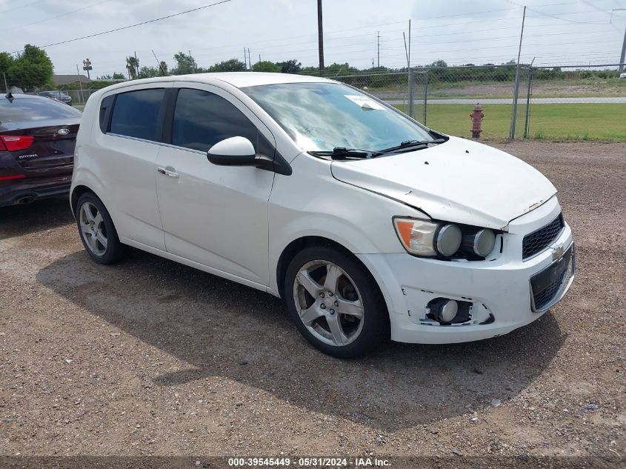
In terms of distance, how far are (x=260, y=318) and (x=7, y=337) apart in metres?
1.88

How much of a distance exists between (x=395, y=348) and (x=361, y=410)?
0.70 meters

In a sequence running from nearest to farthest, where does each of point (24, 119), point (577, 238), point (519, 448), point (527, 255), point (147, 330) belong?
point (519, 448)
point (527, 255)
point (147, 330)
point (577, 238)
point (24, 119)

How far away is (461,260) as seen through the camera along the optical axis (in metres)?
3.01

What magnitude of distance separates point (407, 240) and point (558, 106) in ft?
81.5

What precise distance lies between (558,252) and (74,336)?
133 inches

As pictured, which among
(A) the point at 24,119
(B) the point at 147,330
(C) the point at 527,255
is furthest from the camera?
(A) the point at 24,119

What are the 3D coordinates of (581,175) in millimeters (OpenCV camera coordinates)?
(4154, -918, 8422)

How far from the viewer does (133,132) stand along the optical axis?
4730 mm

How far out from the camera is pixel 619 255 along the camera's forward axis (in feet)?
16.2

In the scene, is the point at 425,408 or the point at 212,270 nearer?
the point at 425,408

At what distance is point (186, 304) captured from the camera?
174 inches

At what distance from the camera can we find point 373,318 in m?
3.17

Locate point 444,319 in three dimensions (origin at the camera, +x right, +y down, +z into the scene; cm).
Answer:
(74, 48, 306)

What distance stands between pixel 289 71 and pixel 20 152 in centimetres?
2316

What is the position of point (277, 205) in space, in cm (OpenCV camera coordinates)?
(-23, -19, 352)

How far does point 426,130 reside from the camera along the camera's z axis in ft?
15.2

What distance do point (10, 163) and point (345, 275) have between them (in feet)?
16.7

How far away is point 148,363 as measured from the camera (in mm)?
3564

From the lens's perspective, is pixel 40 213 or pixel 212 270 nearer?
pixel 212 270

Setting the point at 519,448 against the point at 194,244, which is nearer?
the point at 519,448

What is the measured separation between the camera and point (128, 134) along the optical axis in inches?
188

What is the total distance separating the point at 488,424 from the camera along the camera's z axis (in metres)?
2.79
